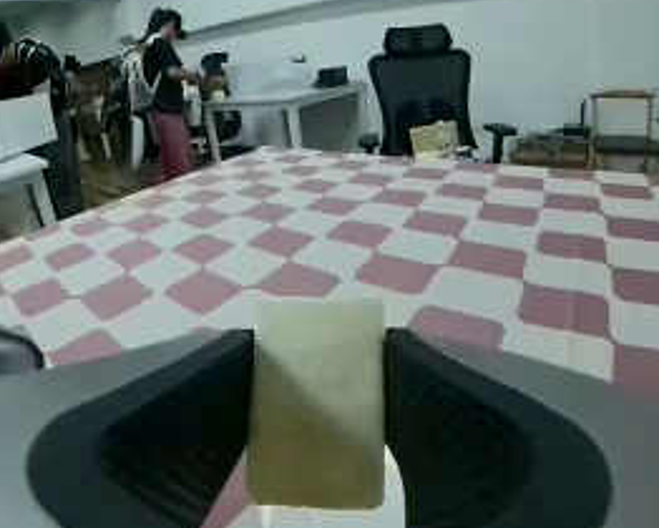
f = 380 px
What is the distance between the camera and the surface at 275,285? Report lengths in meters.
0.44
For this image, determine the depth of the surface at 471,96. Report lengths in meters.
2.48
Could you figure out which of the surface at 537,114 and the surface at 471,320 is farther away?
surface at 537,114
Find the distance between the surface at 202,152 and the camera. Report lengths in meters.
3.38
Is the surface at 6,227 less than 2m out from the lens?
no
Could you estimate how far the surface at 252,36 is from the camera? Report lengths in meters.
3.22
